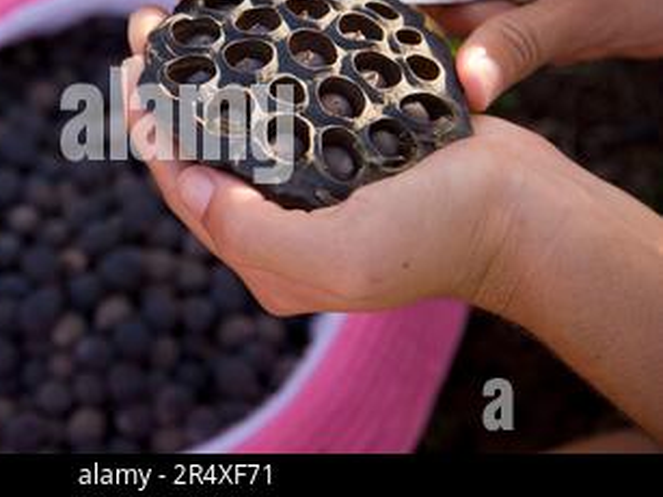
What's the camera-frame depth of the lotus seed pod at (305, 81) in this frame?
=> Around 0.542 metres.
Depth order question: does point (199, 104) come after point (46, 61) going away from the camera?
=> No.
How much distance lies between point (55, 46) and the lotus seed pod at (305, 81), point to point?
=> Around 0.238 metres.
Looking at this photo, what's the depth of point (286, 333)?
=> Around 0.710 metres.
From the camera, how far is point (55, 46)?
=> Around 0.761 metres.
